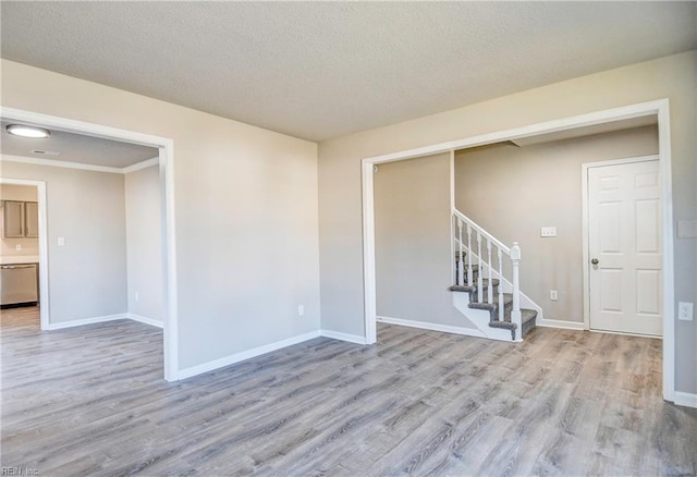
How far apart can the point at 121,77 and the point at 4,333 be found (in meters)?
4.45

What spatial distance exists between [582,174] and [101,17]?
5.01 metres

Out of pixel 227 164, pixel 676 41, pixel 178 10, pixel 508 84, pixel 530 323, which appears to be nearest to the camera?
pixel 178 10

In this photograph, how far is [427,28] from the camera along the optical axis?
216 cm

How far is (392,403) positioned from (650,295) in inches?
141

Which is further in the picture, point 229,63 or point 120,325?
point 120,325

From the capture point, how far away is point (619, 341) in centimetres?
415

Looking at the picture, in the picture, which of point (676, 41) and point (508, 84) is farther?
point (508, 84)

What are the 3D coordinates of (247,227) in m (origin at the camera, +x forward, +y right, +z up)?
(3.85, -1.04, 0.12)

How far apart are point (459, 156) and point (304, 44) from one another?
3.79 m

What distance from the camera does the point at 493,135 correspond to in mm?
3268

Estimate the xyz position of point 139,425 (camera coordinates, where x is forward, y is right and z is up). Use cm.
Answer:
(246, -138, -123)

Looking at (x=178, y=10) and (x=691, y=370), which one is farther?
(x=691, y=370)

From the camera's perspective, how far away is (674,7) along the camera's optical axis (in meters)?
2.01

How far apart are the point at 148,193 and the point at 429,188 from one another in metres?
4.06

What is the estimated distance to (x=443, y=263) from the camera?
4.71 m

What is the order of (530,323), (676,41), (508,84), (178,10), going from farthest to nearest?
(530,323)
(508,84)
(676,41)
(178,10)

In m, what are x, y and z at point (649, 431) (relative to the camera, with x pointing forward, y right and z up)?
(2.24, 1.81, -1.16)

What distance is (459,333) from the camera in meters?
4.58

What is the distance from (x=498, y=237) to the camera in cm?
527

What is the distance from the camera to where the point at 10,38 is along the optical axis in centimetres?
217

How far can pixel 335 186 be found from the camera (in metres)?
4.48

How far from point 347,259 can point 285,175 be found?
121 centimetres
